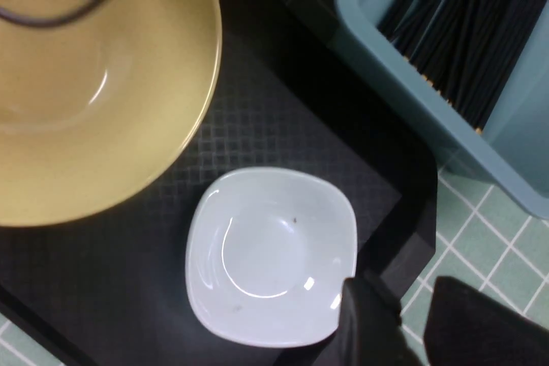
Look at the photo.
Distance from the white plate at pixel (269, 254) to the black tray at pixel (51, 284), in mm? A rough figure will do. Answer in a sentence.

As the crow flies, the black tray at pixel (51, 284) to the white plate at pixel (269, 254) is 162 mm.

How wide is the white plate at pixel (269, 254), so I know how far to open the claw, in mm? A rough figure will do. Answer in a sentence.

The white plate at pixel (269, 254) is approximately 125 mm in width.

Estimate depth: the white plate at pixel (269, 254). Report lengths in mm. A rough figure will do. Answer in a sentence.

The picture puts the white plate at pixel (269, 254) at a depth of 359 mm.

